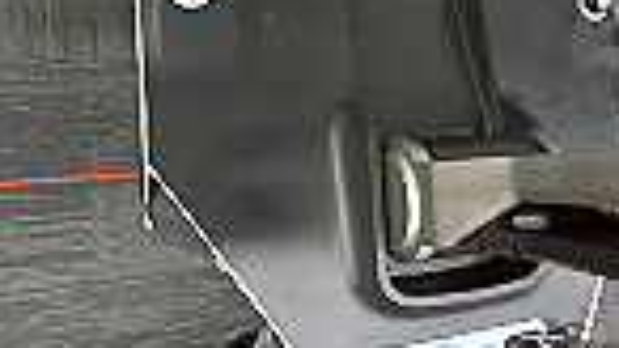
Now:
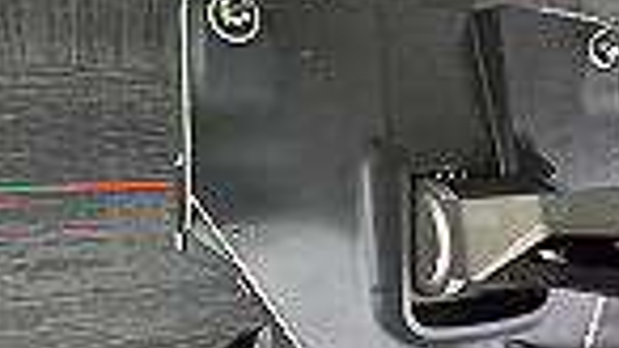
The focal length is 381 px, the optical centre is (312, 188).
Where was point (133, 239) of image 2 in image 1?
[119, 230]
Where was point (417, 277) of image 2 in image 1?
[391, 242]
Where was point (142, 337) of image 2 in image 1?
[132, 329]
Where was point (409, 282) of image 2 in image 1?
[383, 247]
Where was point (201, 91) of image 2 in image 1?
[156, 59]
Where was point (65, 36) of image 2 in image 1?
[41, 28]
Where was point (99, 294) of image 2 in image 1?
[87, 287]
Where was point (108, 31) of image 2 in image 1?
[83, 22]
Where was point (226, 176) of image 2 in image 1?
[186, 145]
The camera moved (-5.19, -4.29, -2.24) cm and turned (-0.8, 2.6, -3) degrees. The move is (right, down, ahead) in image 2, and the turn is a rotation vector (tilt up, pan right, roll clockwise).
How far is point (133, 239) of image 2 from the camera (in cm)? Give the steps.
Same point in image 1: (119, 230)
Lens distortion: small
With the camera's turn undone = (119, 230) rotated by (0.8, -2.6, 3) degrees = (95, 215)
Parallax in x = 95 − 133 = -38 px
Pixels from centre = 95 − 312 = -217 px
Depth = (focal length × move right − pixels from centre × move ahead) ÷ parallax = (381 × (-5.19) − (-217) × (-2.24)) ÷ (-38) = (-1977.39 − 486.08) ÷ (-38) = -2463.47 ÷ (-38) = 64.8 cm
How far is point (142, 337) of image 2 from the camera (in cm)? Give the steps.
Same point in image 1: (132, 329)
Lens distortion: small
With the camera's turn undone = (132, 329) rotated by (0.8, -2.6, 3) degrees = (104, 316)
Parallax in x = 104 − 142 = -38 px
Pixels from centre = 104 − 312 = -208 px
Depth = (focal length × move right − pixels from centre × move ahead) ÷ parallax = (381 × (-5.19) − (-208) × (-2.24)) ÷ (-38) = (-1977.39 − 465.92) ÷ (-38) = -2443.31 ÷ (-38) = 64.3 cm
